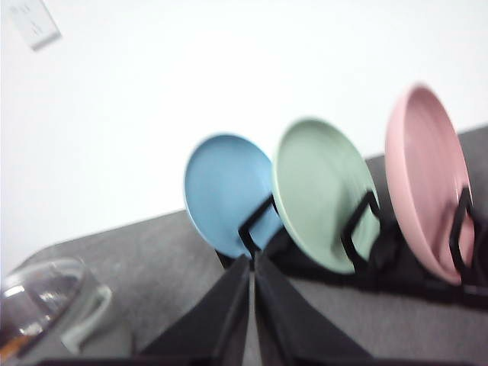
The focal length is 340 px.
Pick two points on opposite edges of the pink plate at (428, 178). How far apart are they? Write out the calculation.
Physical span ≈ 18.5 cm
Opposite edges: (412, 87), (444, 279)
Span in pixels = √((444 - 412)² + (279 - 87)²) = 195 px
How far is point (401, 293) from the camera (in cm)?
38.8
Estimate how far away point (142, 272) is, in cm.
66.6
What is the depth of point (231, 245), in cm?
52.6
